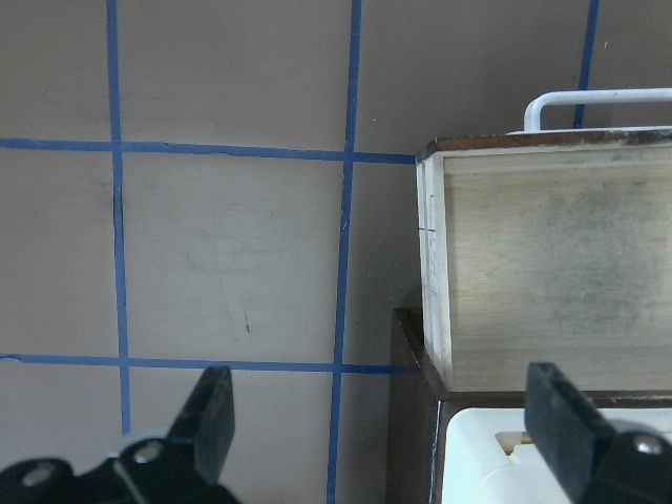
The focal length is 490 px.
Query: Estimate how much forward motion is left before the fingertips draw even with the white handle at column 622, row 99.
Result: Still 0.249 m.
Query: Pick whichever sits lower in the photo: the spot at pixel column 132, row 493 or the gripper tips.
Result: The spot at pixel column 132, row 493 is lower in the photo.
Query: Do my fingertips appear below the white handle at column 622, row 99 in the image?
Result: Yes.
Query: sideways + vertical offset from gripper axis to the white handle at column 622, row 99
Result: To line the gripper up with the white handle at column 622, row 99 in its own frame, it should move 0.197 m right and 0.108 m up.
